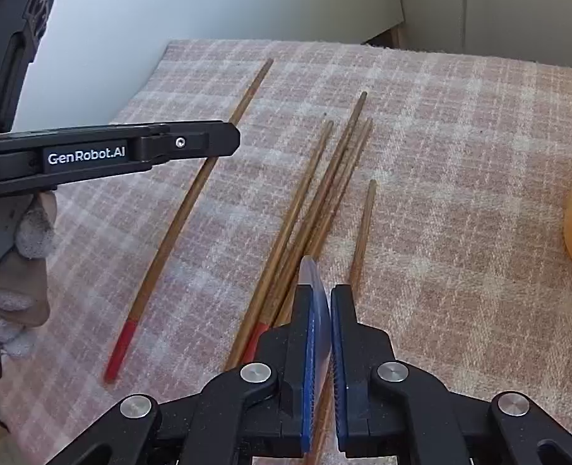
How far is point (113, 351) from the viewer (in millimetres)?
222

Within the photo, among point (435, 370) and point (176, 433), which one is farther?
point (435, 370)

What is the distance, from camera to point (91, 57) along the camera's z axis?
37.2 cm

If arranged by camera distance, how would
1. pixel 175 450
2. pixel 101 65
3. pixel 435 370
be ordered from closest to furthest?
1. pixel 175 450
2. pixel 435 370
3. pixel 101 65

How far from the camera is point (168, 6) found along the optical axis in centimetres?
37.8

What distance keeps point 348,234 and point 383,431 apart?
148mm

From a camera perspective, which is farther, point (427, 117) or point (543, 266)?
point (427, 117)

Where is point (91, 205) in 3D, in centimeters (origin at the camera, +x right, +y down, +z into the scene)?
(-16.9, -2.0, 30.8)

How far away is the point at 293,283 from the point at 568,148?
0.591ft

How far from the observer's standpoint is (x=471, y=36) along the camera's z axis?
0.408 meters

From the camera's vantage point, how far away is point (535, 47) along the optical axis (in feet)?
1.057

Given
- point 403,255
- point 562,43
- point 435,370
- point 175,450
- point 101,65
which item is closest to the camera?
point 175,450

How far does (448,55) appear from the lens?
262mm

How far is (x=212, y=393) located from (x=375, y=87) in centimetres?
24.5

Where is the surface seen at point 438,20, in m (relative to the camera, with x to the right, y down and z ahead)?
(0.206, -0.289, 0.447)

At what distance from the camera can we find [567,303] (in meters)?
0.145

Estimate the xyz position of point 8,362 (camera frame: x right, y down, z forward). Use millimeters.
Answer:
(-234, 114, 251)

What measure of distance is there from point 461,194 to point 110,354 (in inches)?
9.11

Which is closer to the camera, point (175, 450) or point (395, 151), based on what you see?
point (175, 450)

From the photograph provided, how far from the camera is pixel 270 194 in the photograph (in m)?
0.244

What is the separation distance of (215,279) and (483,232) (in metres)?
0.151

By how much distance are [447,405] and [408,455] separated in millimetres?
14

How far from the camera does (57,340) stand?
0.244 metres
